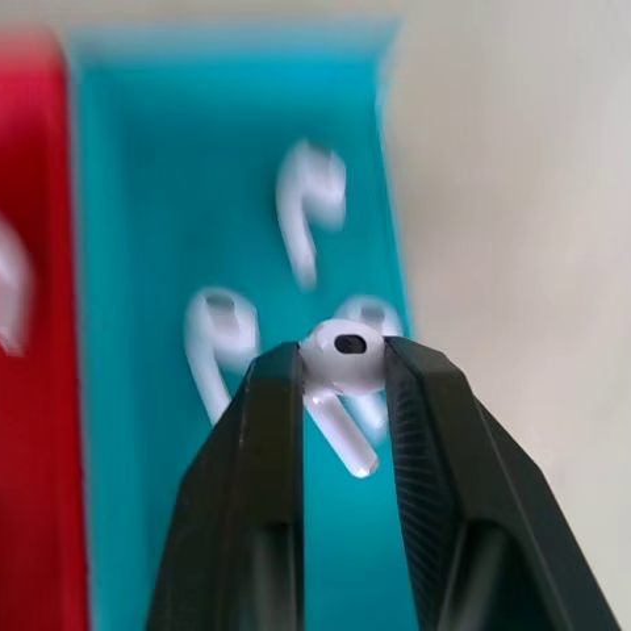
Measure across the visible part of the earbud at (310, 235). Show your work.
True span: about 4.6 cm
Opposite edges: (310, 143), (310, 287)
Span in pixels = 287 - 143 = 144 px
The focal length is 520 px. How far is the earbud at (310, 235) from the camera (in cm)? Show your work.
Distance from the camera = focal length * true span / span in pixels = 520 * 4.6 / 144 = 16.6 cm
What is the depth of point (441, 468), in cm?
6.3
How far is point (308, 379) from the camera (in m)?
0.097
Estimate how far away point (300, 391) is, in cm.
7.7
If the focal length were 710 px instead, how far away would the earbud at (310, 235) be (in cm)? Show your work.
Distance from the camera = focal length * true span / span in pixels = 710 * 4.6 / 144 = 22.7 cm
